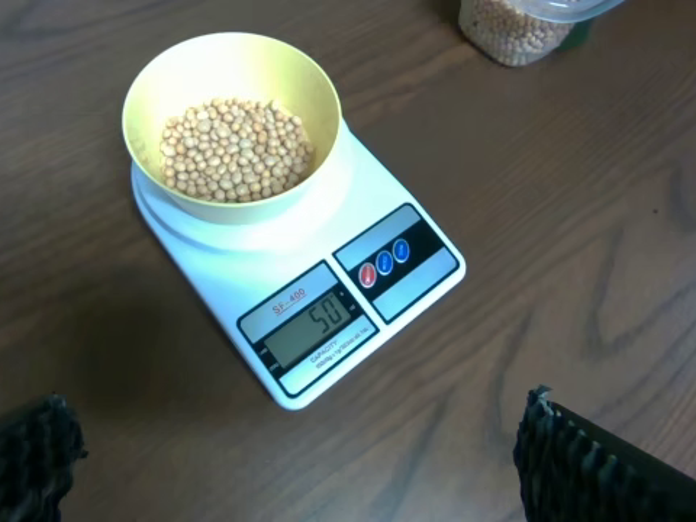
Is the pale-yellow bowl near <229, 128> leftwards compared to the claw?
yes
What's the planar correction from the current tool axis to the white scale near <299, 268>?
left 0.2cm, down 5.8cm
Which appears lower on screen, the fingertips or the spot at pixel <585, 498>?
the spot at pixel <585, 498>
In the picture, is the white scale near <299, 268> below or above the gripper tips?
above
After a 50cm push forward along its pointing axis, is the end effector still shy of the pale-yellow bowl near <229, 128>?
no
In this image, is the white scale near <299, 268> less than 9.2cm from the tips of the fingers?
no
